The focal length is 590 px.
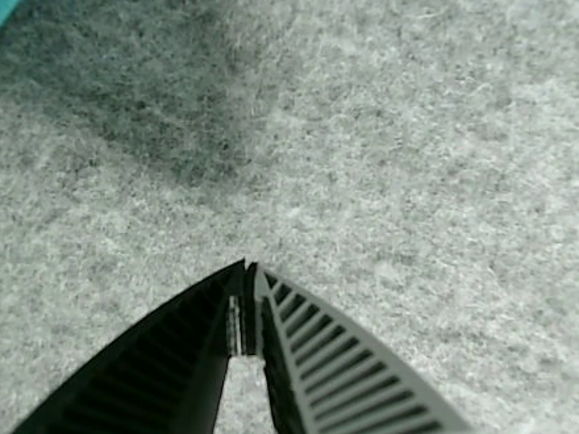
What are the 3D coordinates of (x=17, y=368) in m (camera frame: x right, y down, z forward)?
(-0.069, 0.038, 0.151)

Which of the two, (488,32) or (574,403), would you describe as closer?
(488,32)

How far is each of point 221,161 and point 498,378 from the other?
91 mm

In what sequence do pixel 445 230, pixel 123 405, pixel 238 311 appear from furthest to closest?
1. pixel 445 230
2. pixel 238 311
3. pixel 123 405

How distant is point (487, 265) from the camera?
0.477ft

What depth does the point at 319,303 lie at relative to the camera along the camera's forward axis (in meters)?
0.112

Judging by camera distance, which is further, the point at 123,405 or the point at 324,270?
the point at 324,270

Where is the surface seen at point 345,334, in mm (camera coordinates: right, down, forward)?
(10, 20, 103)

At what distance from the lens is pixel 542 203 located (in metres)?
0.140

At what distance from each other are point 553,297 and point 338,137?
6.8cm

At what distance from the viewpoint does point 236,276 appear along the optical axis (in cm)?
12.7

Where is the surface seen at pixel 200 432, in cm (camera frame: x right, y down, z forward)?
(-1.5, 3.5, 9.9)

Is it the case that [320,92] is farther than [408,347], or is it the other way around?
[408,347]

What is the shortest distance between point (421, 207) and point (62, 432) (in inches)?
3.55

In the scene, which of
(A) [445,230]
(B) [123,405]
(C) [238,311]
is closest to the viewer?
(B) [123,405]

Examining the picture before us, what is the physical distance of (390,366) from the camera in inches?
3.76

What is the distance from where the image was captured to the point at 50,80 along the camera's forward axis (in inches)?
4.96

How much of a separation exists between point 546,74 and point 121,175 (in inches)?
3.79

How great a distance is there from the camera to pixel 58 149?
131 millimetres

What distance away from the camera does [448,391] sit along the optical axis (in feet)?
0.518

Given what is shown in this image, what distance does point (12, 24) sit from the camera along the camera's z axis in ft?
0.399

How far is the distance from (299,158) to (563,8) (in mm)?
64
